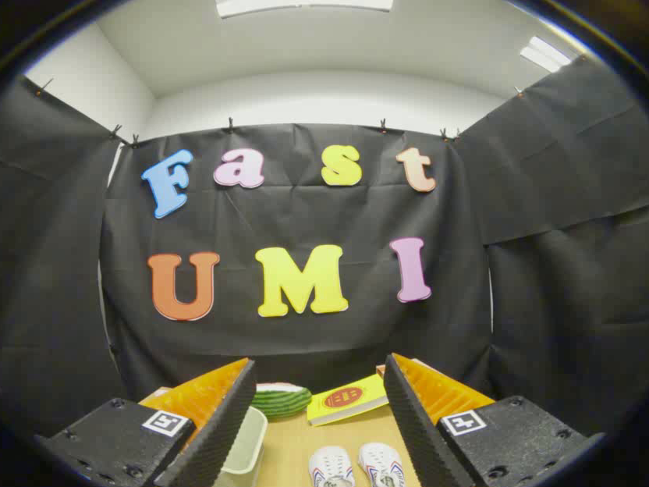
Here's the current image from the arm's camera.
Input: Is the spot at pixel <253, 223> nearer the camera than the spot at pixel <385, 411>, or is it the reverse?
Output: The spot at pixel <385, 411> sits closer.
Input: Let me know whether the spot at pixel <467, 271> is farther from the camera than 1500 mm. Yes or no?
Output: no
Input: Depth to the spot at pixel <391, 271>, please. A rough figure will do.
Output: Depth: 1034 mm.
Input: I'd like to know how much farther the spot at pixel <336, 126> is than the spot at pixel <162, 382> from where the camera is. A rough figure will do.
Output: By about 450 mm.
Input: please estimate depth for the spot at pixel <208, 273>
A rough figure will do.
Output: 941 mm.
